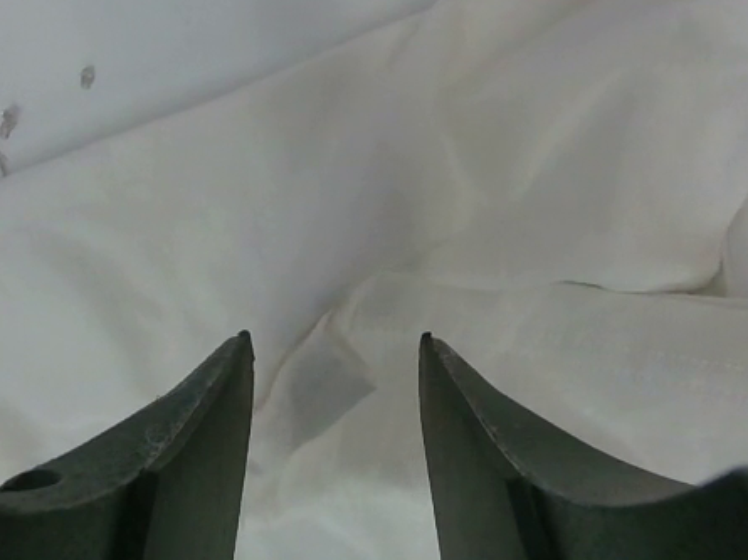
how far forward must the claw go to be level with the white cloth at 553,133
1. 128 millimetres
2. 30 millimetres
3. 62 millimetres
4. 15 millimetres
3. 62 millimetres
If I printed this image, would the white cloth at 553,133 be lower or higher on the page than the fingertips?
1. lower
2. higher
2. higher
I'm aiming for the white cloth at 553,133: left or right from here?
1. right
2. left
1. right
